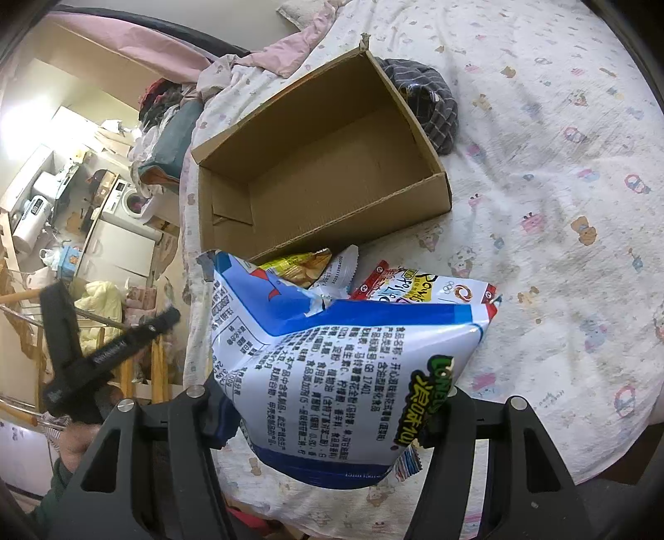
Q1. Is the red-and-white pack seen at (x=423, y=286) at a shallower depth than the big blue-and-white chip bag seen at (x=332, y=358)? Return a boolean.
A1. False

Q2. Out of the point at (x=389, y=178) and the yellow packet seen at (x=297, y=266), which one is the farther away?
A2. The point at (x=389, y=178).

Q3. In terms of distance from the camera, does the point at (x=401, y=430) exceed the point at (x=150, y=254)? Return a boolean.
A3. False

